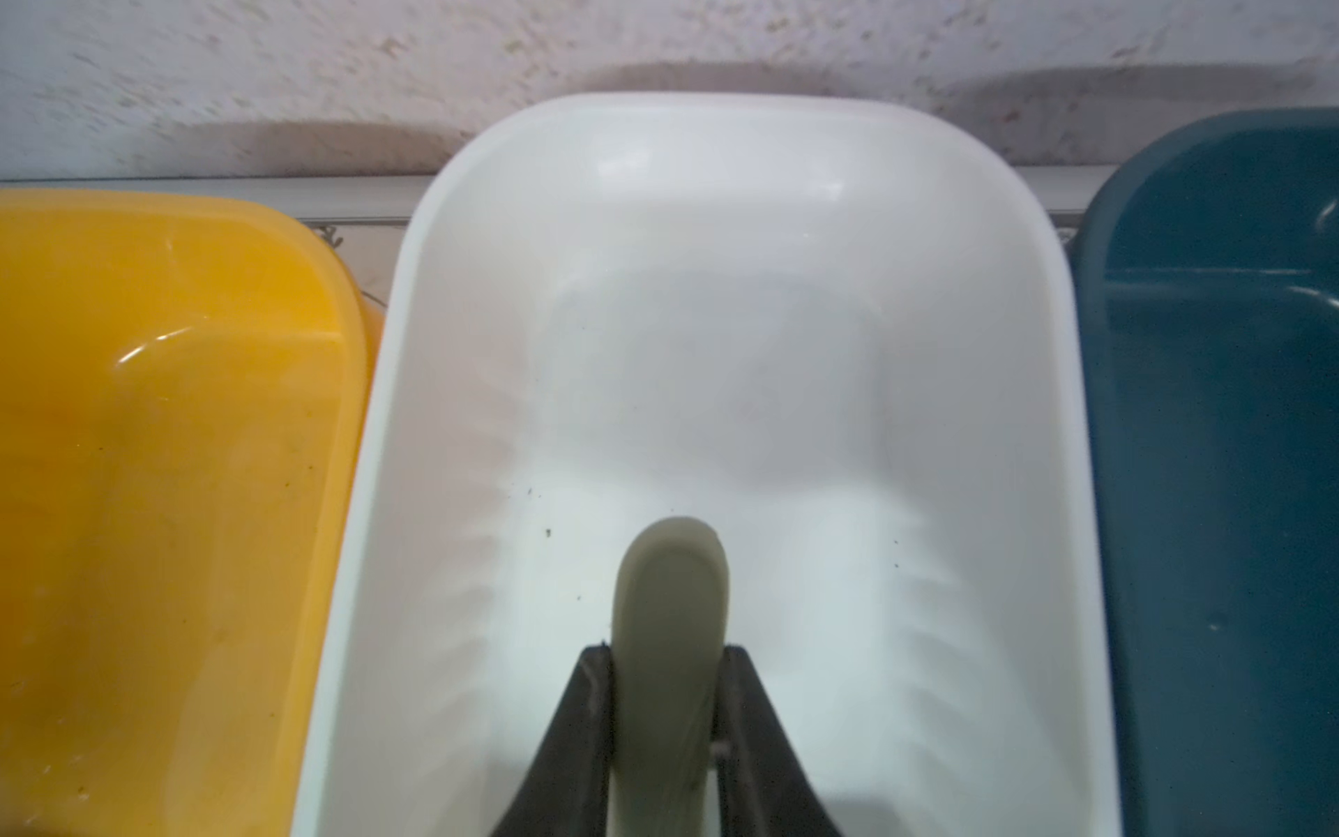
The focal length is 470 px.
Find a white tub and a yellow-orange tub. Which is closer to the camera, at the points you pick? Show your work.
White tub: at (725, 181), depth ≈ 14.9 cm
Yellow-orange tub: at (180, 435), depth ≈ 18.2 cm
Compare the depths: 14.9 < 18.2
Answer: white tub
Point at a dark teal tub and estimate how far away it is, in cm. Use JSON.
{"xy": [1218, 435], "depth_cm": 16.1}
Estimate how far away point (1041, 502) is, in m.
0.107
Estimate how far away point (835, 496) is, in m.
0.165
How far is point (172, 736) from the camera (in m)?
0.164
